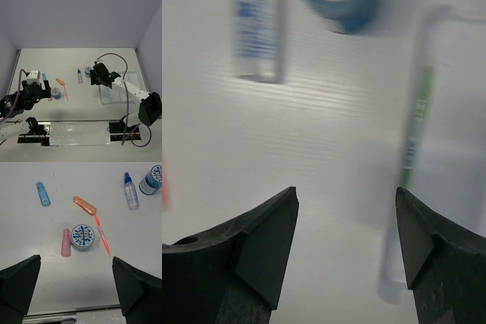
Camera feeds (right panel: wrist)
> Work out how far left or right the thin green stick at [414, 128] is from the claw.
0.060 m to the right
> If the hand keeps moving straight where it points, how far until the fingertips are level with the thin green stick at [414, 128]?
0.104 m
